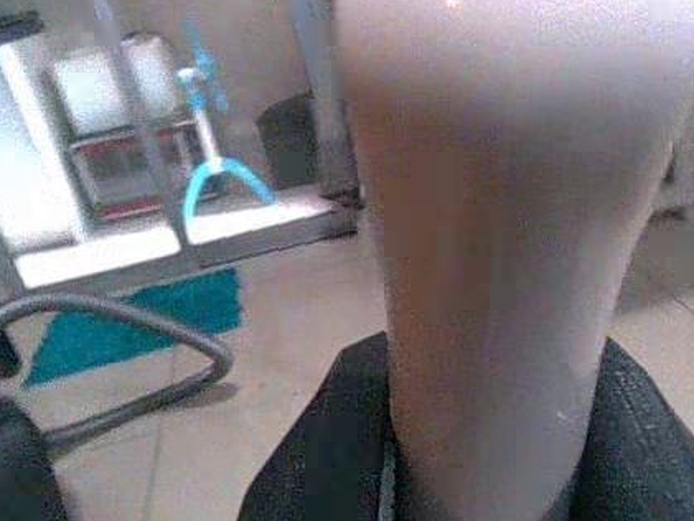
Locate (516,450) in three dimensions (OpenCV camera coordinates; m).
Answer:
(0.015, 0.017, 0.059)

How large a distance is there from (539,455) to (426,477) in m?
0.012

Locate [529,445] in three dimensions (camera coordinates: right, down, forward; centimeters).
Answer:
(1.7, 1.7, 5.9)

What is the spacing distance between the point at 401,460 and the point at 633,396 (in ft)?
0.083

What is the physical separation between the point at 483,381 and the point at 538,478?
15mm

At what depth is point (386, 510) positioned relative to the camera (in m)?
0.065

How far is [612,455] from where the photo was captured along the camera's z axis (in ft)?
0.202

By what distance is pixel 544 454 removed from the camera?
0.061 meters

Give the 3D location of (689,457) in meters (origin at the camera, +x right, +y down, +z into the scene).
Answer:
(0.033, 0.019, 0.061)

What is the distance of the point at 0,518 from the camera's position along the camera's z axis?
3.077ft

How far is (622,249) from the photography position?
0.055 metres

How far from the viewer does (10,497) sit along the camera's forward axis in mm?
949

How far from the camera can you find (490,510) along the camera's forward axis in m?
0.064

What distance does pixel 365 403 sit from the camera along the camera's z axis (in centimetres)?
7.2

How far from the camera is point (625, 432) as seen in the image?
6.2 centimetres
